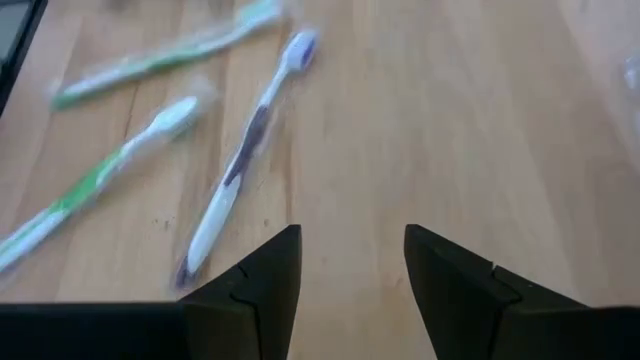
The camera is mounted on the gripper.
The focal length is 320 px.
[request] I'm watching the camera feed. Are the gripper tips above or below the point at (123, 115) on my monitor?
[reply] Below
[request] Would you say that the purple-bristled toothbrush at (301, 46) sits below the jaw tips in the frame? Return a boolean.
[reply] False
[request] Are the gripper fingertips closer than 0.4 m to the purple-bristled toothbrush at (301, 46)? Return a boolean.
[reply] True
